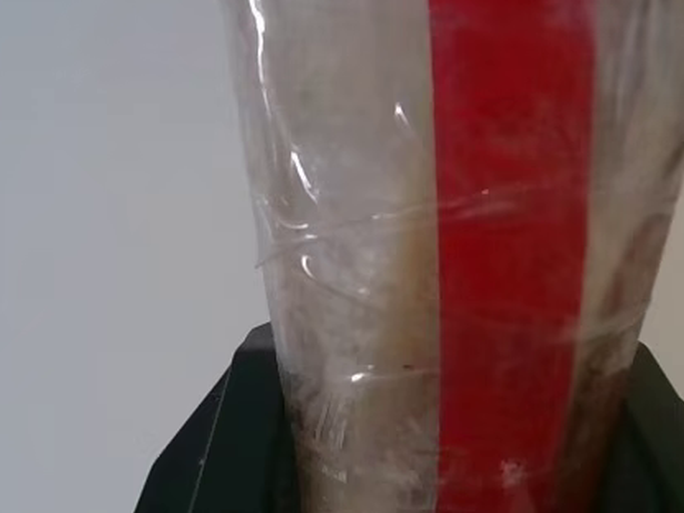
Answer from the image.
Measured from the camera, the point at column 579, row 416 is 6.2 cm away.
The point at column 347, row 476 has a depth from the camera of 6.7 cm.
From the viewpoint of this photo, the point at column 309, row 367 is 6.5 cm away.
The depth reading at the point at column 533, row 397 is 5.9 cm.
